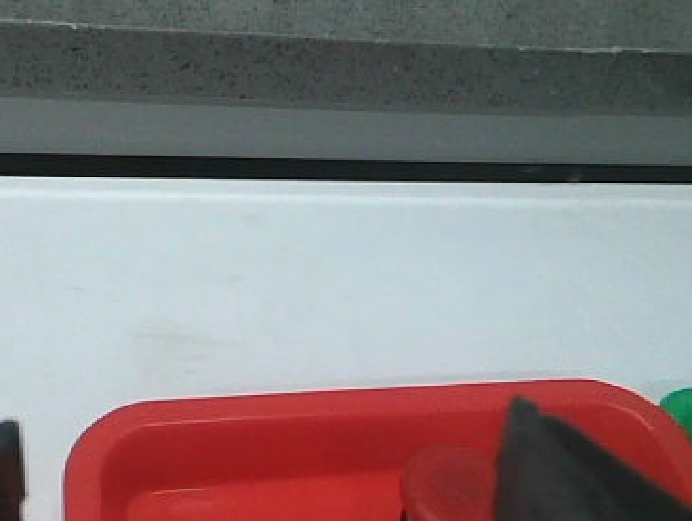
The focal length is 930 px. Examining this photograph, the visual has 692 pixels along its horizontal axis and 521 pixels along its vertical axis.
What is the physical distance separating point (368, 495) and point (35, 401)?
0.152 meters

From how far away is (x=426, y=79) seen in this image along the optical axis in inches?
20.77

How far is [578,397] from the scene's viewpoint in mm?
427

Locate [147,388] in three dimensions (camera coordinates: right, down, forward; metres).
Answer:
(-0.091, 0.059, 0.423)

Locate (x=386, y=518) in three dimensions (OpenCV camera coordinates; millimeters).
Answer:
(16, 107, 393)

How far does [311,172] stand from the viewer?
1.893ft

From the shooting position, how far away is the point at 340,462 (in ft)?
1.318

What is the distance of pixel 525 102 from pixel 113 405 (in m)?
0.295

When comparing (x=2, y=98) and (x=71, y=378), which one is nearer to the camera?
(x=71, y=378)

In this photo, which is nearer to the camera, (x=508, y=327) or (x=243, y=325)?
(x=243, y=325)

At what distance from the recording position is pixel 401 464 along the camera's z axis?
411 mm

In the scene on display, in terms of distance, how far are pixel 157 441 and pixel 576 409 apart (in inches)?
7.31

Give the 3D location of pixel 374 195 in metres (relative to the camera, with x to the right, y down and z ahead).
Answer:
(0.017, -0.039, 0.564)

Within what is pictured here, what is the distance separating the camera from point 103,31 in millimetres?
465

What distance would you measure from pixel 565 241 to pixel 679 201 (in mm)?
99

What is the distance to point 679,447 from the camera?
0.416 meters

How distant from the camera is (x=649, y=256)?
0.563 m

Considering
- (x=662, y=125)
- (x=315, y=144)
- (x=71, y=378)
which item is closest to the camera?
(x=71, y=378)

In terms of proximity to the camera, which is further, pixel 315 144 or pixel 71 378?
pixel 315 144

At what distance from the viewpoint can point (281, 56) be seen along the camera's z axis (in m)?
0.498

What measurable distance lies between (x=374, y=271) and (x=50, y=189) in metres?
0.187

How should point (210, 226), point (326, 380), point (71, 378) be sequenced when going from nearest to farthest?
point (71, 378) < point (326, 380) < point (210, 226)

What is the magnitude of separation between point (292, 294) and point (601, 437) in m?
0.164
